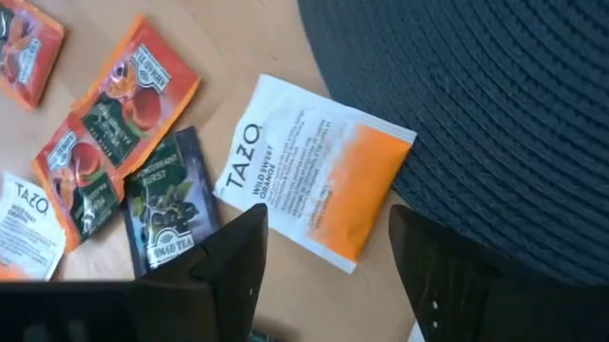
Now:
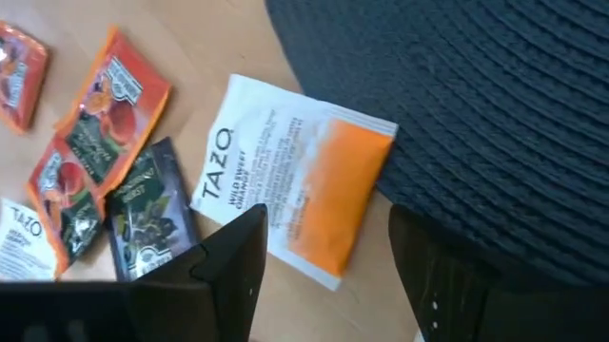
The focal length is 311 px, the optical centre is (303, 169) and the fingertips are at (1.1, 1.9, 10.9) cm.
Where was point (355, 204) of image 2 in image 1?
[373, 200]
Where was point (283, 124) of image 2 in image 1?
[311, 125]
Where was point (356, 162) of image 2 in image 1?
[376, 163]
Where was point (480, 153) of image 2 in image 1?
[482, 163]
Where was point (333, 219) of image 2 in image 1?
[353, 212]
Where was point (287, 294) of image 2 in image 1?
[305, 277]
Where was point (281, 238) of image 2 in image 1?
[303, 227]
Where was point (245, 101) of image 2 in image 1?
[275, 100]
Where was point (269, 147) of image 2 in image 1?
[297, 145]
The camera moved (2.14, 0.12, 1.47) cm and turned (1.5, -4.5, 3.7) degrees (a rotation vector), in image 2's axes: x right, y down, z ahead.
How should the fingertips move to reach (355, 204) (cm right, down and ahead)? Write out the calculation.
Same point in image 1: (373, 200)
Lens distortion: small
Without the rotation = (373, 200) rotated by (-1.5, 4.5, -3.7) degrees = (402, 203)
Parallax in x = 402 − 355 = 47 px
Pixels from centre = 402 − 303 = 99 px
Depth = (focal length × move right − pixels from centre × move ahead) ÷ parallax = (311 × 2.14 − 99 × 1.47) ÷ 47 = (665.54 − 145.53) ÷ 47 = 520.01 ÷ 47 = 11.1 cm
Right of the camera = (x − centre x) × depth ÷ focal length = (355 − 303) × 11.1 ÷ 311 = 1.9 cm
Down from the camera = (y − centre y) × depth ÷ focal length = (204 − 169) × 11.1 ÷ 311 = 1.2 cm
From the fingertips = (right, down, depth) − fingertips = (1.9, 1.2, 11.1) − (1.1, 1.9, 10.9) = (0.8, -0.7, 0.2) cm
If I closed now, would that point be between the fingertips? yes
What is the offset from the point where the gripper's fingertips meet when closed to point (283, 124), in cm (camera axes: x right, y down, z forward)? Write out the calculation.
Same point in image 1: (311, 125)
Lens distortion: small
Without the rotation = (311, 125) rotated by (-1.5, 4.5, -3.7) degrees = (333, 132)
Parallax in x = 333 − 283 = 50 px
Pixels from centre = 333 − 303 = 30 px
Depth = (focal length × move right − pixels from centre × move ahead) ÷ parallax = (311 × 2.14 − 30 × 1.47) ÷ 50 = (665.54 − 44.1) ÷ 50 = 621.44 ÷ 50 = 12.4 cm
Right of the camera = (x − centre x) × depth ÷ focal length = (283 − 303) × 12.4 ÷ 311 = -0.8 cm
Down from the camera = (y − centre y) × depth ÷ focal length = (124 − 169) × 12.4 ÷ 311 = -1.8 cm
From the fingertips = (right, down, depth) − fingertips = (-0.8, -1.8, 12.4) − (1.1, 1.9, 10.9) = (-1.9, -3.7, 1.5) cm
If I closed now, would that point be between the fingertips? no
